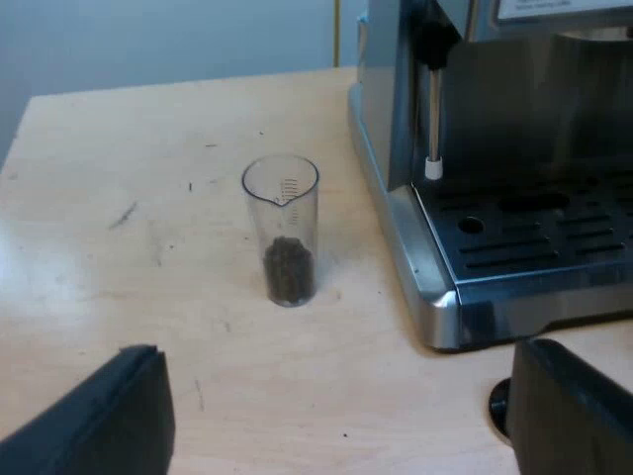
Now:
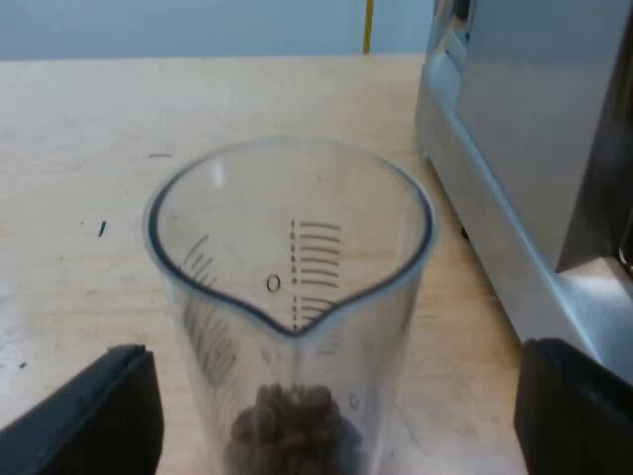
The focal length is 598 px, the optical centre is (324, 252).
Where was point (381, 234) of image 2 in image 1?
[309, 181]
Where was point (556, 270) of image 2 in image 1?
[387, 191]
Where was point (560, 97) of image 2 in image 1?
[382, 123]
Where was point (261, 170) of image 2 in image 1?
[270, 163]
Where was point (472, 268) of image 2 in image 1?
[370, 194]
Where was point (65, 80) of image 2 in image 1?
[146, 100]
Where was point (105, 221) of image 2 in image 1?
[191, 182]
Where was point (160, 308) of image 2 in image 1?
[226, 220]
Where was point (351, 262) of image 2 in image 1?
[301, 191]
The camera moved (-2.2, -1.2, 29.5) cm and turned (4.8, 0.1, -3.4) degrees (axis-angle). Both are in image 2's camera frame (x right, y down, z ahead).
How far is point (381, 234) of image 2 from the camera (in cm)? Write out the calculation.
Match in image 1: (309, 181)
Lens distortion: small
Without the rotation = (309, 181) rotated by (-4.8, -0.1, 3.4) degrees = (311, 231)
Shift in x = 311 - 381 = -70 px
Pixels from centre = 311 - 324 = -13 px
Depth = (focal length × move right - pixels from centre × move ahead) / shift = (598 × (-2.2) - (-13) × 29.5) / (-70) = (-1315.6 - (-383.5)) / (-70) = -932.1 / (-70) = 13.3 cm
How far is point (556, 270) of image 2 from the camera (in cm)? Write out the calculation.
Match in image 1: (387, 191)
Lens distortion: small
Without the rotation = (387, 191) rotated by (-4.8, -0.1, 3.4) degrees = (388, 245)
Shift in x = 388 - 556 = -168 px
Pixels from centre = 388 - 324 = 64 px
Depth = (focal length × move right - pixels from centre × move ahead) / shift = (598 × (-2.2) - 64 × 29.5) / (-168) = (-1315.6 - 1888) / (-168) = -3203.6 / (-168) = 19.1 cm
